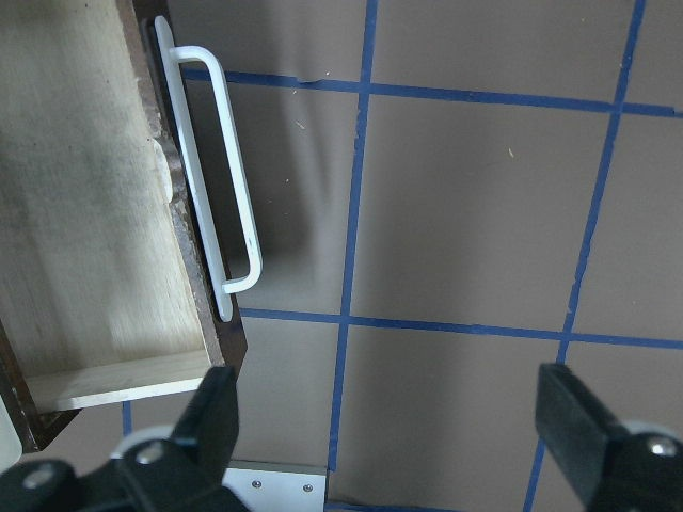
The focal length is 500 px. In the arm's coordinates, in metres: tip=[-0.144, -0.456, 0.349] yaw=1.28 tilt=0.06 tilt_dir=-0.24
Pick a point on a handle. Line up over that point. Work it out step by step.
Handle: pixel (174, 56)
Spot straight below the gripper: (368, 202)
Offset right in the picture ≈ -0.123 m
Offset up in the picture ≈ 0.120 m
Picture right, in the arm's axes = (cos(yaw), sin(yaw)) = (cos(1.28), sin(1.28)) = (0.287, 0.958)
Picture up, in the arm's axes = (-sin(yaw), cos(yaw)) = (-0.958, 0.287)
Move = offset right · picture right + offset up · picture up = -0.123 · (0.287, 0.958) + 0.120 · (-0.958, 0.287) = (-0.150, -0.083) m
New position = tip + move = (-0.144, -0.456) + (-0.150, -0.083) = (-0.294, -0.539) m
Length of the move = √((-0.150)² + (-0.083)²) = 0.171 m
Lined up before the move (within 0.02 m)? 0.171 ≥ 0.02, so no
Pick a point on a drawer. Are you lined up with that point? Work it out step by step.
Drawer: pixel (110, 319)
Spot straight below the gripper: (368, 202)
Offset right in the picture ≈ -0.214 m
Offset up in the picture ≈ -0.076 m
Picture right, in the arm's axes = (cos(yaw), sin(yaw)) = (cos(1.28), sin(1.28)) = (0.287, 0.958)
Picture up, in the arm's axes = (-sin(yaw), cos(yaw)) = (-0.958, 0.287)
Move = offset right · picture right + offset up · picture up = -0.214 · (0.287, 0.958) + (-0.076) · (-0.958, 0.287) = (0.011, -0.227) m
New position = tip + move = (-0.144, -0.456) + (0.011, -0.227) = (-0.133, -0.683) m
Length of the move = √(0.011² + (-0.227)²) = 0.227 m
Lined up (within 0.02 m)? 0.227 ≥ 0.02, so no
